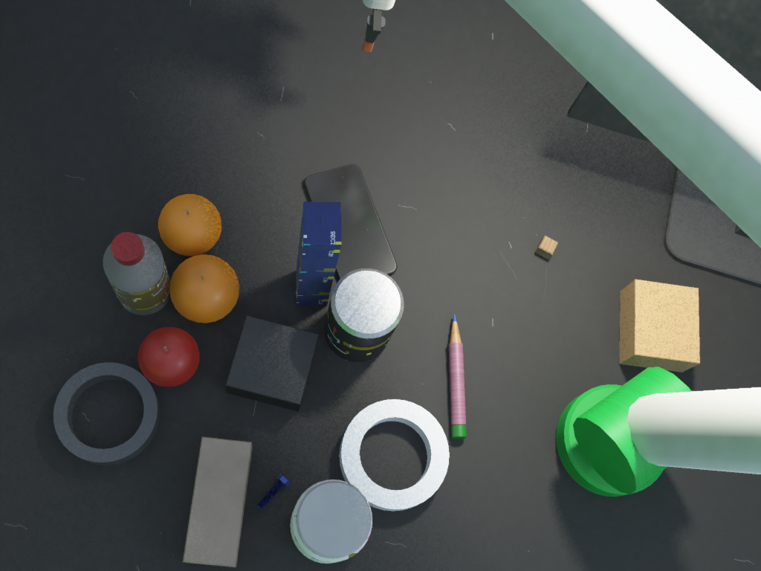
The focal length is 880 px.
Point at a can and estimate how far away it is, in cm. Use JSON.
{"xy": [363, 314], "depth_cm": 87.8}
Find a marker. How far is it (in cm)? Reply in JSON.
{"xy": [457, 384], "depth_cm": 96.6}
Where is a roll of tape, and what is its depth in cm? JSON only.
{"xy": [429, 437], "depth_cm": 93.5}
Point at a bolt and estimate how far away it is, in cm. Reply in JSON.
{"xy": [273, 491], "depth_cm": 91.2}
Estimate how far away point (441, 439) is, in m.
0.936
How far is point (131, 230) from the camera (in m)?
0.990
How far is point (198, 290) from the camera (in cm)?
91.0
